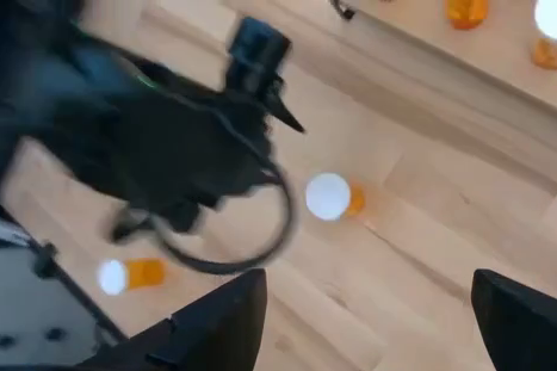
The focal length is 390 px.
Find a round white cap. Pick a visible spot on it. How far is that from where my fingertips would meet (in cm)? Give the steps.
Where the fingertips would meet: at (375, 283), depth ≈ 10.9 cm
Round white cap: at (113, 272), depth ≈ 47.9 cm
Ahead = object depth − fingertip depth = 47.9 − 10.9 = 37.0 cm
Right of the fingertips ≈ -29.1 cm
Down from the fingertips ≈ 5.0 cm
Distance = √(ahead² + right² + down²) = √(37.0² + (-29.1)² + 5.0²) = 47.3 cm
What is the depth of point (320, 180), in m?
0.380
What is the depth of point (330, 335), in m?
0.441
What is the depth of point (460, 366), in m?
0.390
